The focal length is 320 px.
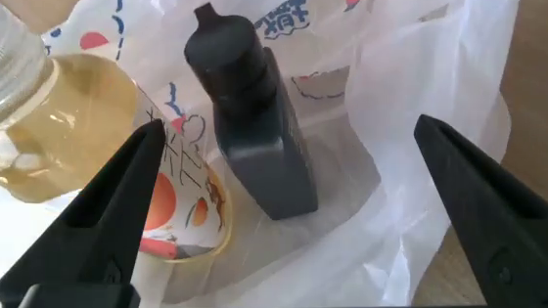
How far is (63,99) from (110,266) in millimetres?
69

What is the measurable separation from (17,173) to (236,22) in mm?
99

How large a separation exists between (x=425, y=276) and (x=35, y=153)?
0.579ft

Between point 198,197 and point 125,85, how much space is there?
0.226 ft

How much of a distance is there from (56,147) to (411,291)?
159mm

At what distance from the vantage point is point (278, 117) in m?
0.140

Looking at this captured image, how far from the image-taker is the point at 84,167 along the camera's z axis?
0.120 meters

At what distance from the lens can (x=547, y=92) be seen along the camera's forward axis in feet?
0.647

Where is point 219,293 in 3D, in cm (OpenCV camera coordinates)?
(-3.0, 7.7, 17.8)

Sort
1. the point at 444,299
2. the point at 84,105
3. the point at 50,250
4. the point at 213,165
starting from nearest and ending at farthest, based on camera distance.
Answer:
the point at 50,250 → the point at 84,105 → the point at 444,299 → the point at 213,165

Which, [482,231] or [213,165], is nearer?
[482,231]

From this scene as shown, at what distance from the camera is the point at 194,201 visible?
169 mm

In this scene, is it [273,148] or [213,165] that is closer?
[273,148]

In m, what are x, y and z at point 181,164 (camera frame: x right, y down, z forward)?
(-0.046, 0.005, 0.158)

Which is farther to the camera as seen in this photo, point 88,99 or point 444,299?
point 444,299

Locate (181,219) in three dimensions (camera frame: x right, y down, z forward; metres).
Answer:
(-0.048, 0.034, 0.165)

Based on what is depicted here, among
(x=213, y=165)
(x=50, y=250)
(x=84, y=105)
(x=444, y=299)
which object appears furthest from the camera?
(x=213, y=165)

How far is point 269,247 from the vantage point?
186 millimetres

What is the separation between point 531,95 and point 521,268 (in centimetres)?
17.5

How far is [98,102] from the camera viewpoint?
0.122m

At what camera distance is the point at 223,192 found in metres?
0.203

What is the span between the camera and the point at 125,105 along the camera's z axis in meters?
0.130

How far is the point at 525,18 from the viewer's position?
0.765 ft
